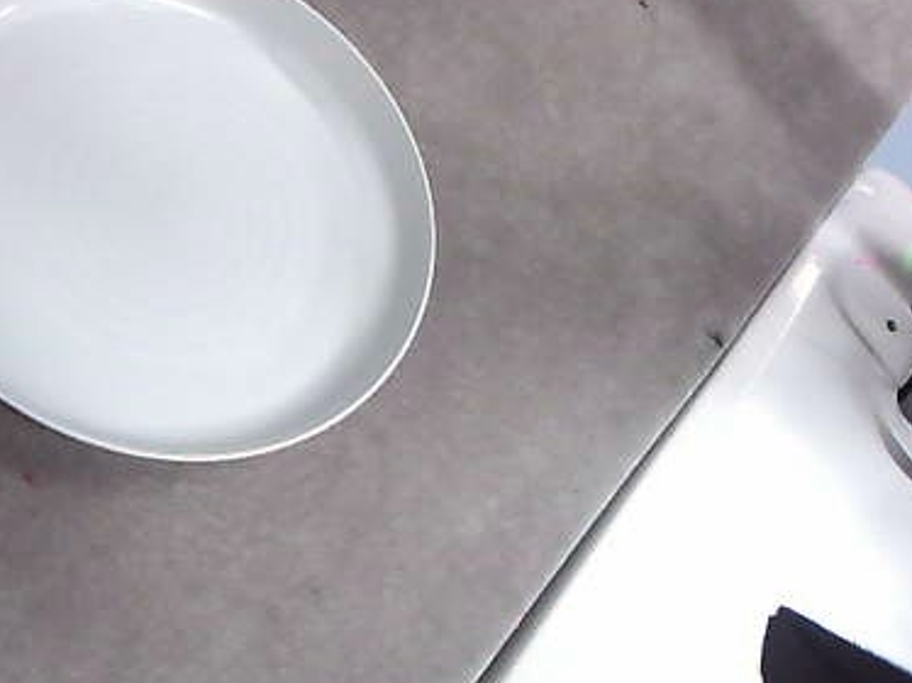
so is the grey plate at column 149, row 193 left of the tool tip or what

yes

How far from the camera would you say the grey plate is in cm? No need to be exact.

That's 37 cm.

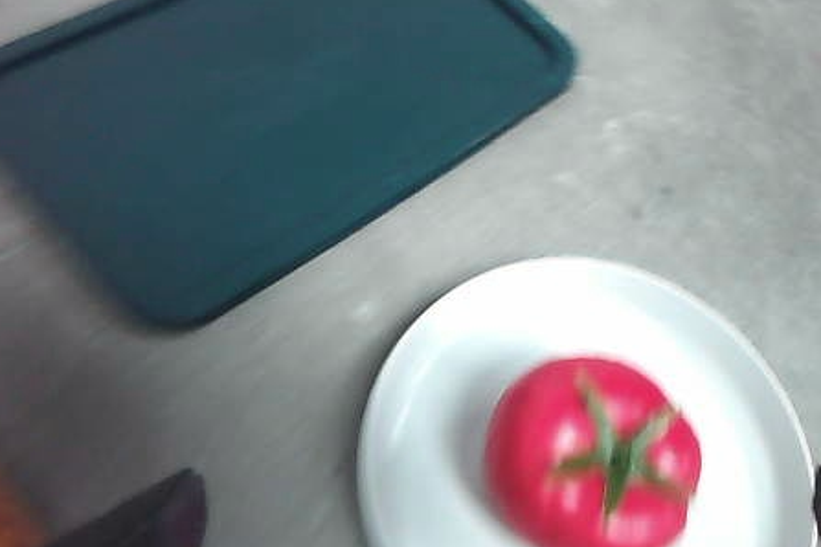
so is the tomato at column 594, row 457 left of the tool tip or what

no

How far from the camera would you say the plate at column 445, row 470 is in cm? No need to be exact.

That's 33 cm.

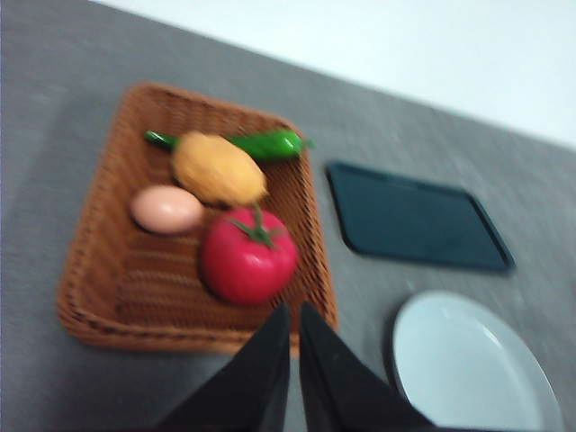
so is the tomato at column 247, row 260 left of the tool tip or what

yes

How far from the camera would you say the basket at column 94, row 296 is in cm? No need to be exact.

That's 28 cm.

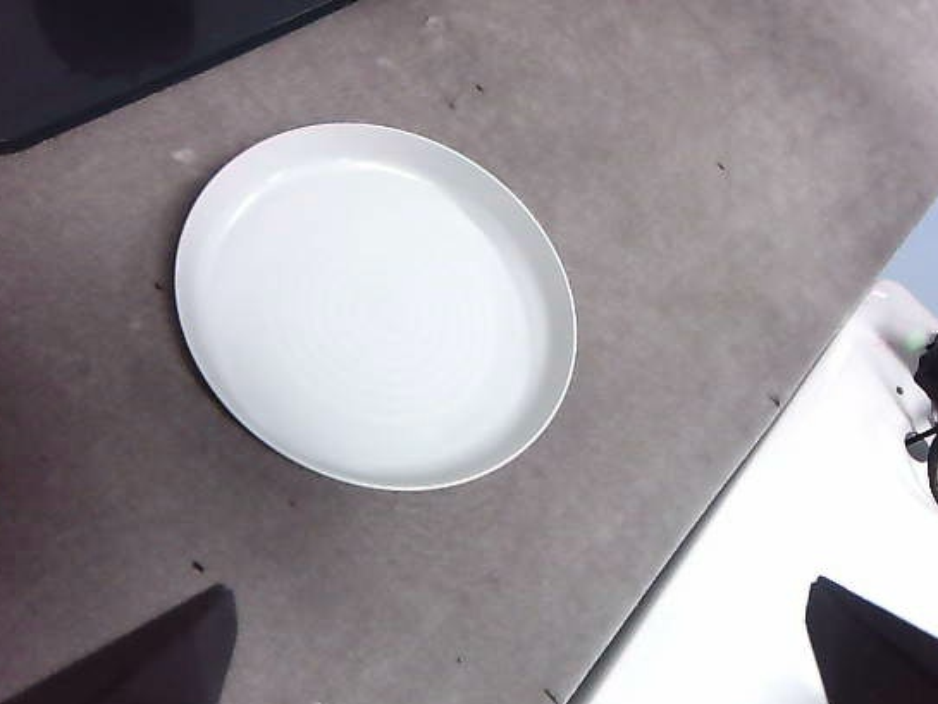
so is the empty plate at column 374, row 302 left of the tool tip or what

yes

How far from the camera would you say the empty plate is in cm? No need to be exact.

That's 38 cm.

